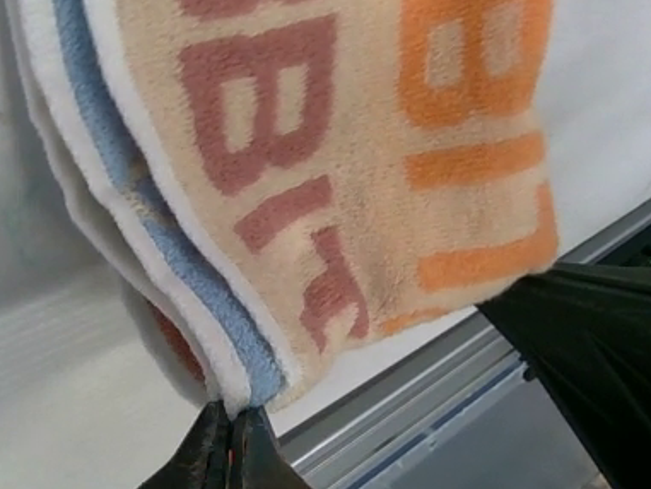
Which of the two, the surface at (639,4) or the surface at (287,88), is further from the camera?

surface at (639,4)

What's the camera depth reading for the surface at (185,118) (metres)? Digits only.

0.135

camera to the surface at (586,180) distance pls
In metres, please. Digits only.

0.362

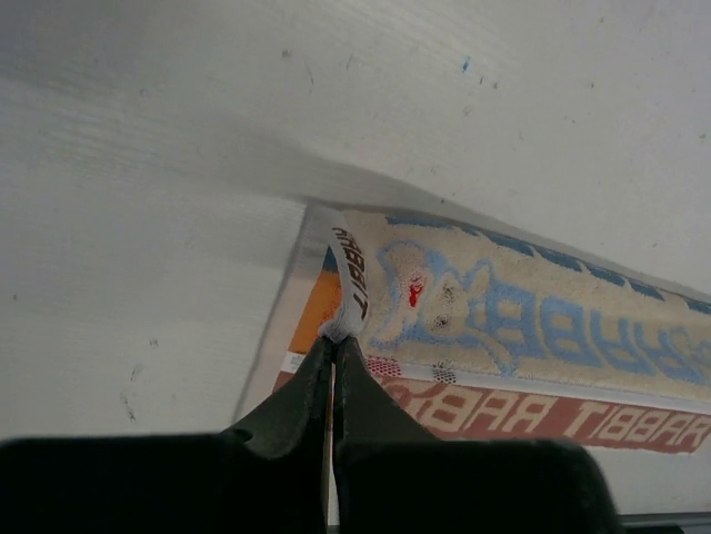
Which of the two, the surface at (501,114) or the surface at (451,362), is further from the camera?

surface at (451,362)

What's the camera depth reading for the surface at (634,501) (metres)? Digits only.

0.511

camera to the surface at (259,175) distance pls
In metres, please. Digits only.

0.190

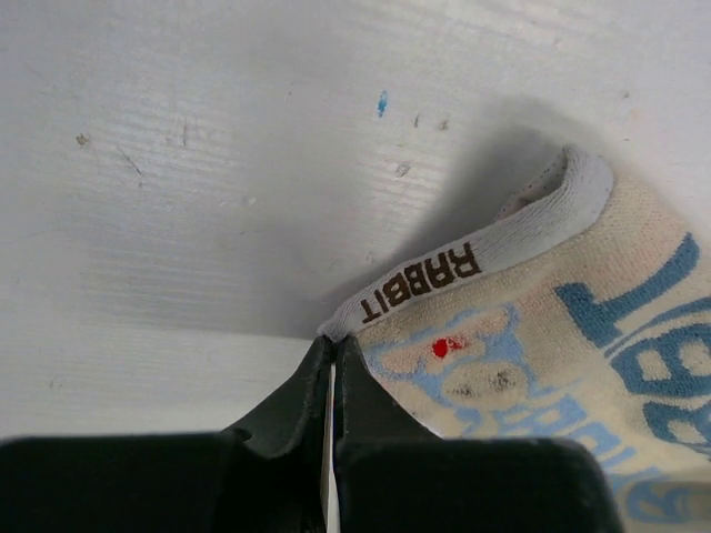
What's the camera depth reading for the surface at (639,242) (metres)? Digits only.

0.122

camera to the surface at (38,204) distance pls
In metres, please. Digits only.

0.117

